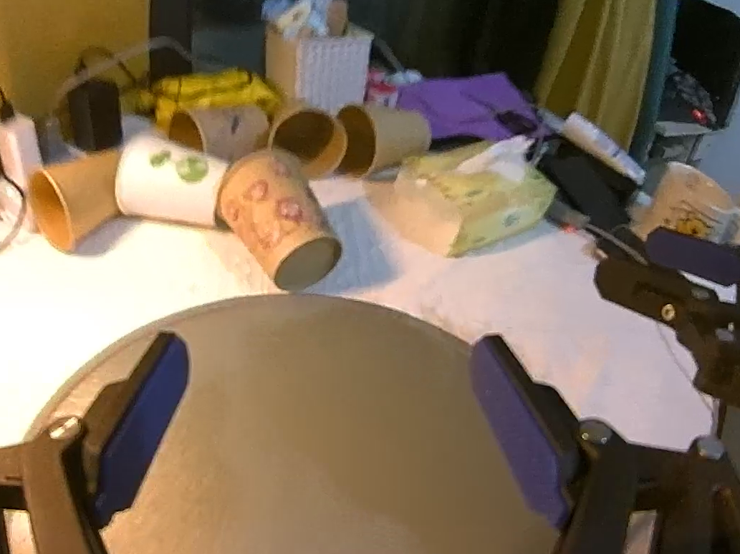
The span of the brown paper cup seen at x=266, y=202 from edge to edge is 6cm.
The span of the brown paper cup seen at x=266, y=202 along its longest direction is 10cm.
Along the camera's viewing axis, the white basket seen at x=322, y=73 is 45cm out.
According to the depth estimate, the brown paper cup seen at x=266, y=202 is 29cm from the camera.
